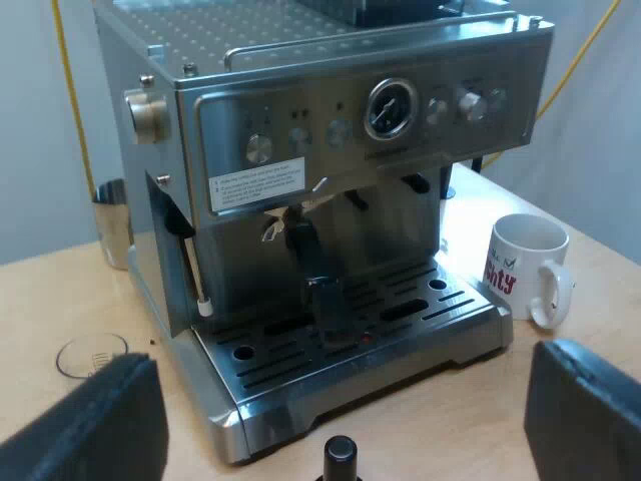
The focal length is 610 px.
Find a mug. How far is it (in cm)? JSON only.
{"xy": [526, 273], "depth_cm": 64.2}
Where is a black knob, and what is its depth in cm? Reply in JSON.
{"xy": [342, 450], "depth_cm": 44.4}
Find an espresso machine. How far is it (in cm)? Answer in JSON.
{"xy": [290, 132], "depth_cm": 39.9}
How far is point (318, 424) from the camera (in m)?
0.551
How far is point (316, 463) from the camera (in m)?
0.516
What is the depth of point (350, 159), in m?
0.436
